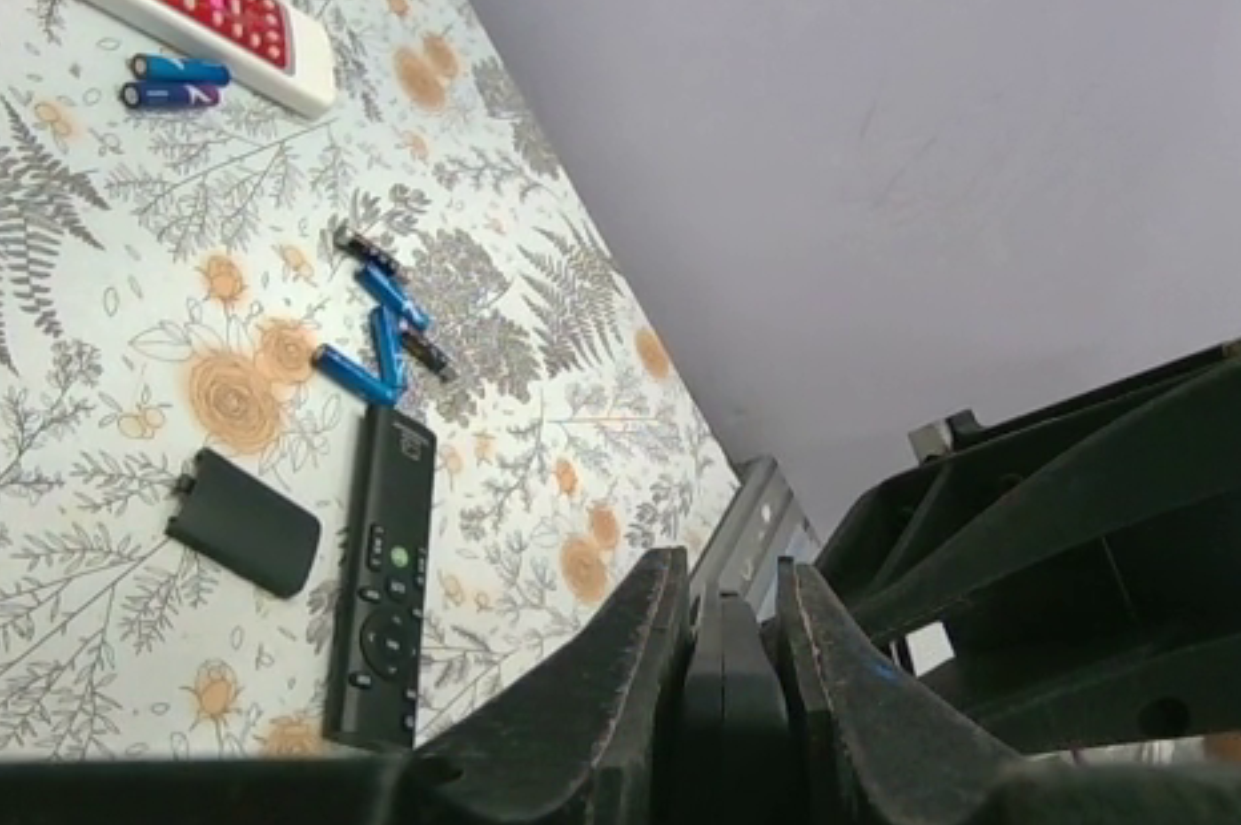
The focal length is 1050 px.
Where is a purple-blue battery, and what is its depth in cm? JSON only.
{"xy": [139, 94], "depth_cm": 41.6}
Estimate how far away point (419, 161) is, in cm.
58.2
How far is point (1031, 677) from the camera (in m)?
0.206
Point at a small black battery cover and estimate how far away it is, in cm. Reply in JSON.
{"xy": [235, 520], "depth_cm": 38.9}
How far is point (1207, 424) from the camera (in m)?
0.188
